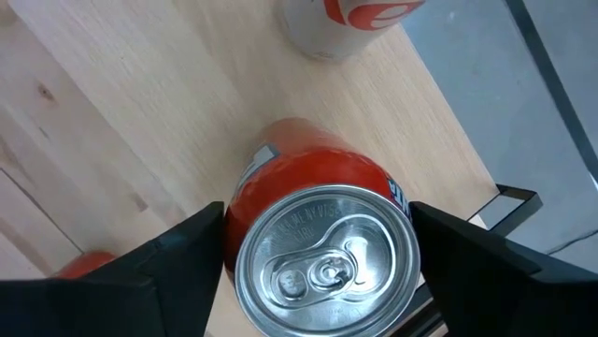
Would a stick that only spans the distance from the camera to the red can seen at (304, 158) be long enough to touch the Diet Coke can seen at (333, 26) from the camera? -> no
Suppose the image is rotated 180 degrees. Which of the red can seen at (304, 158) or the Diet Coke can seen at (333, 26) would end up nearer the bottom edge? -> the Diet Coke can
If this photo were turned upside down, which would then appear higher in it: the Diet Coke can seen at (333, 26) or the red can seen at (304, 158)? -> the red can
